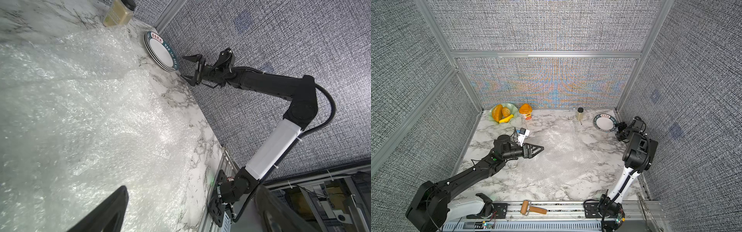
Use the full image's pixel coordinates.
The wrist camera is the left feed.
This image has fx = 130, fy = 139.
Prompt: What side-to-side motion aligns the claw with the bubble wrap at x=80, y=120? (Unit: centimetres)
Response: 19.6 cm left

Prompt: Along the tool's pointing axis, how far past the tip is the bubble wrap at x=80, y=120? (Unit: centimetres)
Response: 14.5 cm

